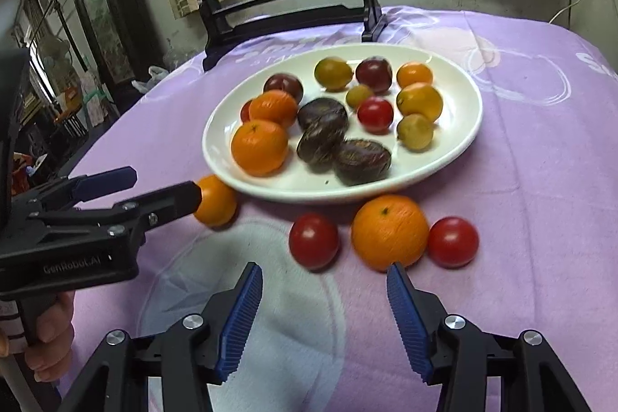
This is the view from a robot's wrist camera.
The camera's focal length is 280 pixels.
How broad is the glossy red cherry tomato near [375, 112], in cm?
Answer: 3
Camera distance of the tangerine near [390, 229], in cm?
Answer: 14
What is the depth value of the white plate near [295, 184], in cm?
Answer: 21
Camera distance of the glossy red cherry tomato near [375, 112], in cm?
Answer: 22
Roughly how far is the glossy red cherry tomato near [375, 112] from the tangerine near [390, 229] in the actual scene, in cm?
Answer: 11
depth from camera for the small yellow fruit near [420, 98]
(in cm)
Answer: 20
